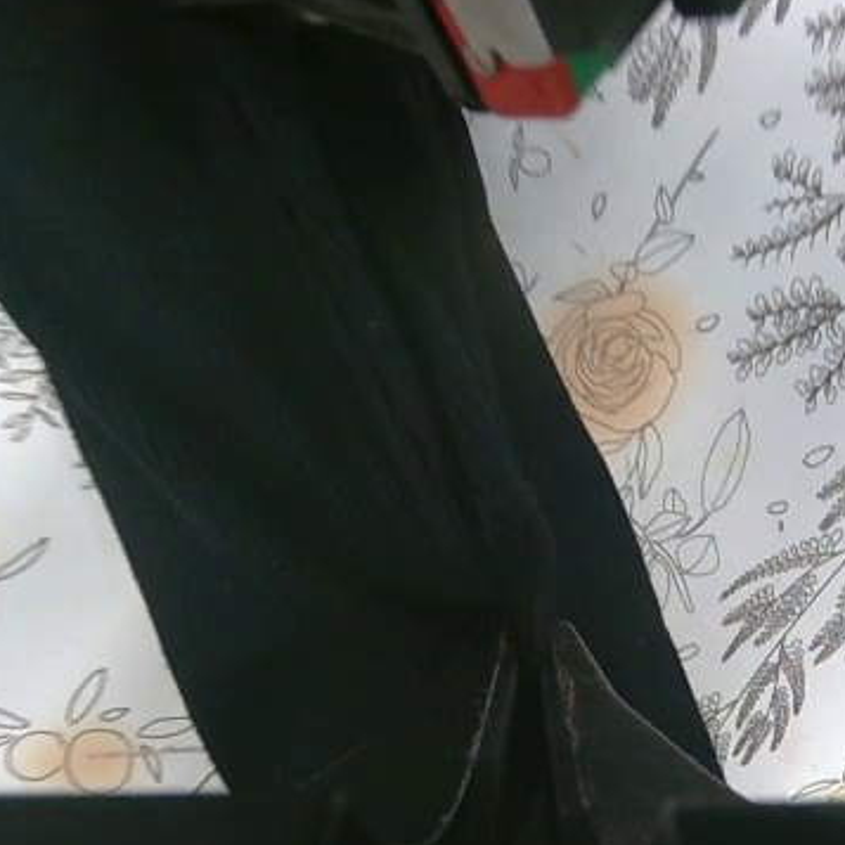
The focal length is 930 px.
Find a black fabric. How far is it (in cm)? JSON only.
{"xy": [221, 211], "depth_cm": 14.1}
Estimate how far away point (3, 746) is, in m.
0.157
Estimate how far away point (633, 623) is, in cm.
17.5
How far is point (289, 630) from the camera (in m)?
0.159
